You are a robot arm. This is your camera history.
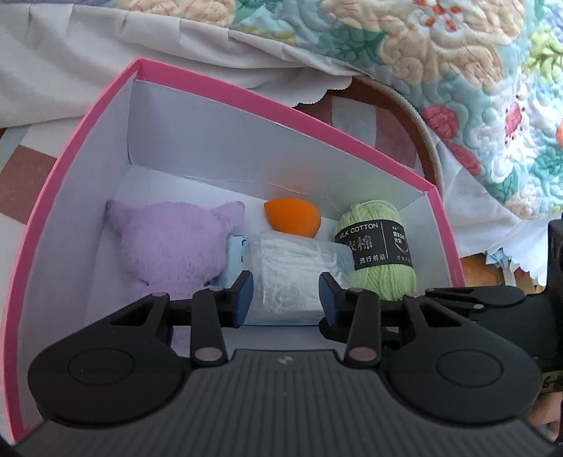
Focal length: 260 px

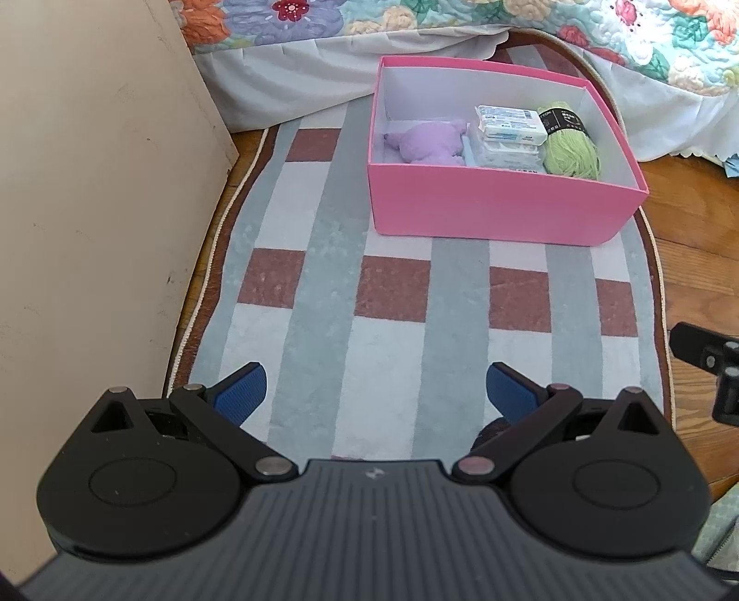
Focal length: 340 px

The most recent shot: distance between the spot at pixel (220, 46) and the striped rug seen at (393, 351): 0.44 m
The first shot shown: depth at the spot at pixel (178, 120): 0.17 m
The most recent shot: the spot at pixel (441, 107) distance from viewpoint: 0.42 m
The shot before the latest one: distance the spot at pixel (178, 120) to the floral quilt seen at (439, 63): 0.21 m
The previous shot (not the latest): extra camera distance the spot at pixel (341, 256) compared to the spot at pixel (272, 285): 0.04 m
